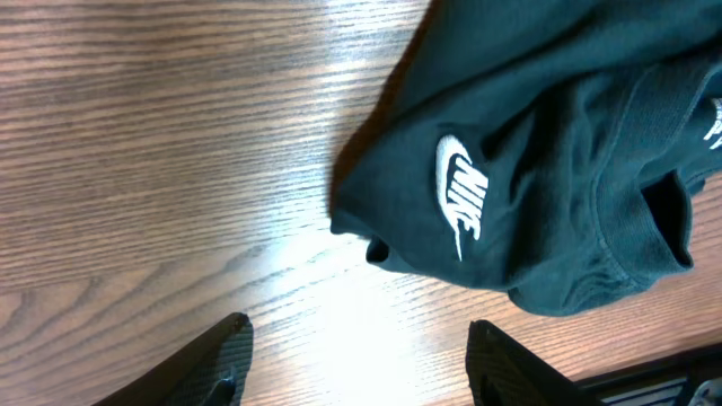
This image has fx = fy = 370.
**what is distance of the surface at column 656, row 360 to the camera
(in centimeters) Round it.**
32

**what is distance of the surface at column 20, row 49 to the camera
(in centimeters) Round it.**
13

**what is distance of the surface at column 262, row 231 to the camera
(in centimeters) Round it.**
18

**what is distance of the surface at column 63, row 335 to the camera
(in centimeters) Round it.**
19

**what is distance of the surface at column 642, row 38 to the camera
(in centimeters) Round it.**
16

**what is distance of the surface at column 169, row 378 to the camera
(in centimeters) Round it.**
6

